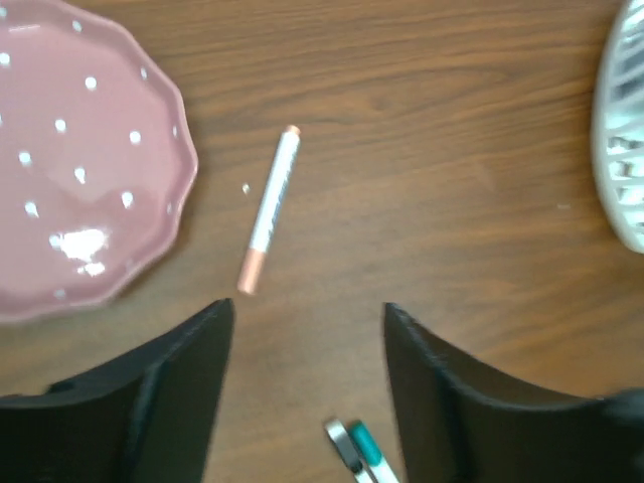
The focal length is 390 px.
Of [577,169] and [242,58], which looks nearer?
[242,58]

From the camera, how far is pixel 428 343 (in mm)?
101

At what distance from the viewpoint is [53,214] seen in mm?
244

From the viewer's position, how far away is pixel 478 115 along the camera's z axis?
0.323 m

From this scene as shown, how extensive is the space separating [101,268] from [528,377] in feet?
1.091

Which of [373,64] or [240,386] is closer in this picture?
[240,386]

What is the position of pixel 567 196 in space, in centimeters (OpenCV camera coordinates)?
(20.7, -4.2, 33.7)

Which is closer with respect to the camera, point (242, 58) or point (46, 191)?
point (46, 191)

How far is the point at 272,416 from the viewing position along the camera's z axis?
27.6 centimetres

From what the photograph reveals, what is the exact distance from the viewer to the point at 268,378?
0.907 ft

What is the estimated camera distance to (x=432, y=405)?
8.0 cm

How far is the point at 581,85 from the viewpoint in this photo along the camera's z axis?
0.347 m

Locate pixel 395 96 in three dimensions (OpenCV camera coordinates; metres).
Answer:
(0.053, -0.117, 0.309)

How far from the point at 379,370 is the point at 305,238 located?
113mm

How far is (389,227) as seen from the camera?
0.989 ft

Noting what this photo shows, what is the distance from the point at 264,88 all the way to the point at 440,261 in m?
0.187

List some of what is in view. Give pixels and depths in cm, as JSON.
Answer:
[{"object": "plate", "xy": [70, 172], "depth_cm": 24.7}]

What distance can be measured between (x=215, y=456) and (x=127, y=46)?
0.277 metres
